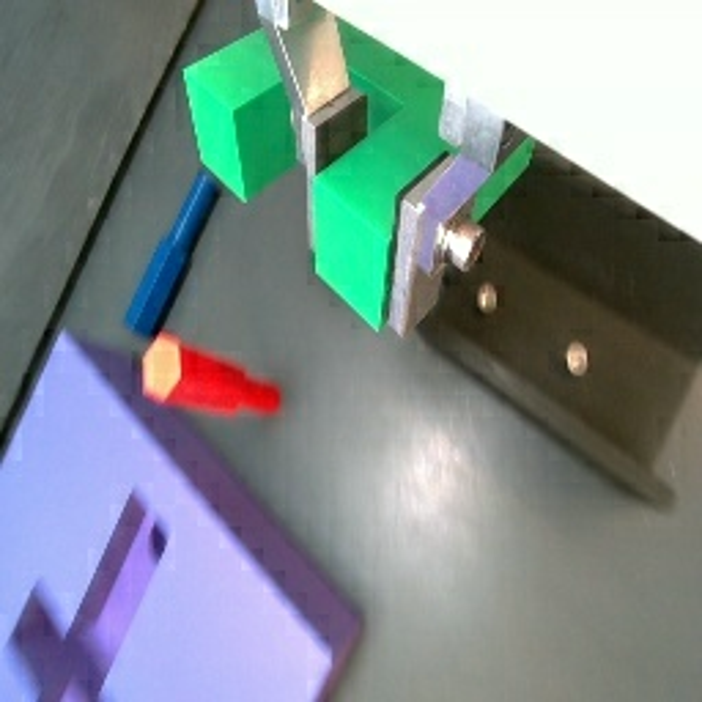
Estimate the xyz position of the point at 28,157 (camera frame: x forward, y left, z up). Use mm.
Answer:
(325, 240, 113)

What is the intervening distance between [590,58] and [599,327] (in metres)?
0.187

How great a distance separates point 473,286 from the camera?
9.59 inches

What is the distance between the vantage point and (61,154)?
333 millimetres

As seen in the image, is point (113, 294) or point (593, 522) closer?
point (593, 522)

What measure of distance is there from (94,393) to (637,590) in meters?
0.307

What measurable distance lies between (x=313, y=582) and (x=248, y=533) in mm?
42

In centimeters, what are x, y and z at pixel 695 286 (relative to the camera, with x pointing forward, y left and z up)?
(19.0, -15.7, 2.3)

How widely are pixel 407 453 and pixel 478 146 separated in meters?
0.170

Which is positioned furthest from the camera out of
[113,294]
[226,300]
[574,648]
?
[113,294]

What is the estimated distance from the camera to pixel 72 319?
355 millimetres

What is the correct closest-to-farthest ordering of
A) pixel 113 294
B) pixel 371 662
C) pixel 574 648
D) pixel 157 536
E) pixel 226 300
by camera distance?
pixel 574 648 < pixel 371 662 < pixel 157 536 < pixel 226 300 < pixel 113 294

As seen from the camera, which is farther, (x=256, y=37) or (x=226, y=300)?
(x=226, y=300)

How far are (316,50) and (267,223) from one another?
18.0 centimetres

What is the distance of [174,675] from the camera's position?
8.63 inches

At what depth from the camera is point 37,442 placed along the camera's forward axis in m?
0.273

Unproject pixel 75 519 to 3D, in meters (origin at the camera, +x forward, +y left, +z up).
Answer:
(0.254, 0.160, -0.074)

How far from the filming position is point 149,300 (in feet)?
0.998

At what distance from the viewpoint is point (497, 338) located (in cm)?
23.5

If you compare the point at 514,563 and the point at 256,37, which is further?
the point at 514,563

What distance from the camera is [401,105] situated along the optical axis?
0.160 metres

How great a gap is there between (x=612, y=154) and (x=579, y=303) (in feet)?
0.590

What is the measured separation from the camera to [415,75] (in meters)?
0.169
